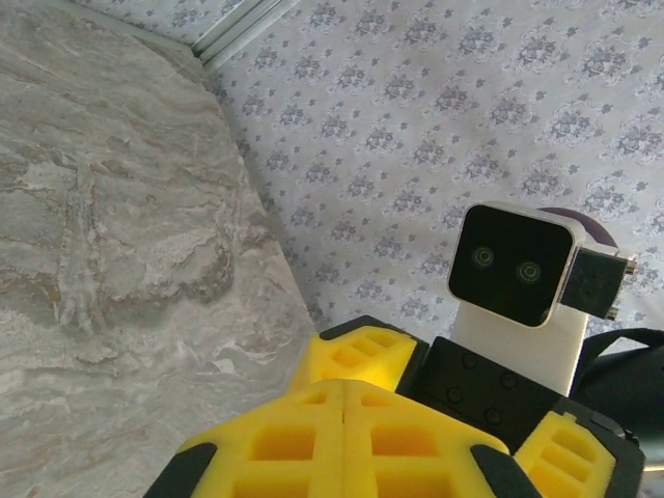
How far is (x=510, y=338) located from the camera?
0.540ft

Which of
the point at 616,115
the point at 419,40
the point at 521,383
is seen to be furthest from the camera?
the point at 419,40

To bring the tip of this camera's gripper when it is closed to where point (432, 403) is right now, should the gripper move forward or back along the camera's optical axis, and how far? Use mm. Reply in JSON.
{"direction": "forward", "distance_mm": 72}

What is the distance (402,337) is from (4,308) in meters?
0.361

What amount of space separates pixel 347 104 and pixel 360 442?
69.9 centimetres

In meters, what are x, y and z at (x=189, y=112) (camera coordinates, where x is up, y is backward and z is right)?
(0.221, -0.653, -0.238)

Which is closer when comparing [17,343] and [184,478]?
[184,478]

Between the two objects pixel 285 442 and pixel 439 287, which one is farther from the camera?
pixel 439 287

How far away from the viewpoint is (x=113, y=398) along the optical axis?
1.282ft

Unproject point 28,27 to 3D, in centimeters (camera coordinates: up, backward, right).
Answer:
(25.6, -46.5, -35.6)

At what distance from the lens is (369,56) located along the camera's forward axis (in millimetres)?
673

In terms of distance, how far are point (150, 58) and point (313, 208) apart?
1.168 ft

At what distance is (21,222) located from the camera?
0.380 meters

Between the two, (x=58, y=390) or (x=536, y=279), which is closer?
(x=536, y=279)

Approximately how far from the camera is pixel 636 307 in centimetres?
58.0

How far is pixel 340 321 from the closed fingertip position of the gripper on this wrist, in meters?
0.692

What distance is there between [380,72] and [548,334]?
60.9 cm

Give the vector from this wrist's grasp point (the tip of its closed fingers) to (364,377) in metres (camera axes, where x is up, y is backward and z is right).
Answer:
(-0.006, -0.037, 0.007)

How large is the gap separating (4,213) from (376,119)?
1.716 ft

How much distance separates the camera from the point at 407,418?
0.232 feet

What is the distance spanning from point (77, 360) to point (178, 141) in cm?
35.2

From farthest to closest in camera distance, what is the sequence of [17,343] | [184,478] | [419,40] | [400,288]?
[400,288] > [419,40] > [17,343] > [184,478]

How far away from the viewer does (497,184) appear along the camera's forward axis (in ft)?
2.060

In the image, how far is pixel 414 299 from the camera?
0.713 meters

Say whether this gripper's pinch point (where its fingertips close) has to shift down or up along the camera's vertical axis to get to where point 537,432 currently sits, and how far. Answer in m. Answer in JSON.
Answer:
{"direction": "down", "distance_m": 0.018}

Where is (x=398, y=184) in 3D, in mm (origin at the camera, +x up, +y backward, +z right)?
(111, -691, 105)

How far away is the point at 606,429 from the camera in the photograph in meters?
0.128
